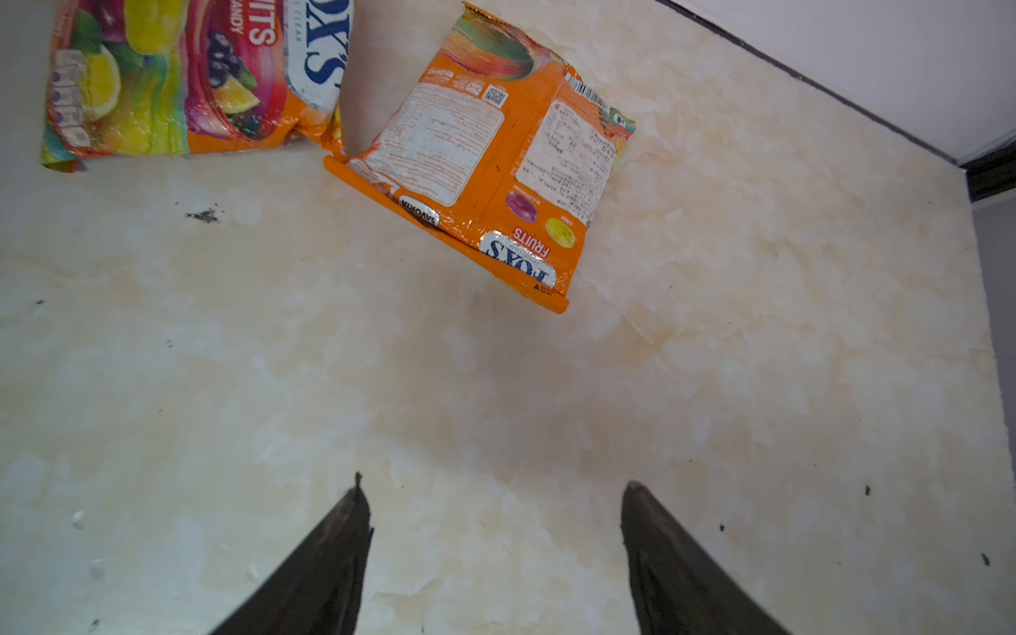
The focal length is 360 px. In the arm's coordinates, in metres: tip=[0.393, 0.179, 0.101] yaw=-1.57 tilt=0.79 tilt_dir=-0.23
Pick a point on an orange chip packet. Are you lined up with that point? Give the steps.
Orange chip packet: pixel (492, 157)
Where the gripper would land if lowered vertically: (451, 464)
Error right in the picture: about 0.013 m
Error up in the picture: about 0.141 m
Picture right, in the arm's axes = (cos(yaw), sin(yaw)) = (cos(-1.57), sin(-1.57)) = (0.001, -1.000)
Picture up, in the arm's axes = (-sin(yaw), cos(yaw)) = (1.000, 0.001)
Move = error right * picture right + error up * picture up = 0.013 * (0.001, -1.000) + 0.141 * (1.000, 0.001) = (0.141, -0.013) m
Target = tip + move = (0.393, 0.179) + (0.141, -0.013) = (0.534, 0.166) m
Length of the move = sqrt(0.141^2 + (-0.013)^2) = 0.142 m
Lined up (within 0.02 m)? 0.142 >= 0.02, so no
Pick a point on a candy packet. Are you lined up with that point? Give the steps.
Candy packet: pixel (174, 75)
Where the gripper would land if lowered vertically: (451, 464)
Error right in the picture: about -0.132 m
Error up in the picture: about 0.159 m
Picture right, in the arm's axes = (cos(yaw), sin(yaw)) = (cos(-1.57), sin(-1.57)) = (0.001, -1.000)
Picture up, in the arm's axes = (-sin(yaw), cos(yaw)) = (1.000, 0.001)
Move = error right * picture right + error up * picture up = -0.132 * (0.001, -1.000) + 0.159 * (1.000, 0.001) = (0.159, 0.132) m
Target = tip + move = (0.393, 0.179) + (0.159, 0.132) = (0.552, 0.311) m
Length of the move = sqrt(0.159^2 + 0.132^2) = 0.207 m
Lined up (within 0.02 m)? 0.207 >= 0.02, so no
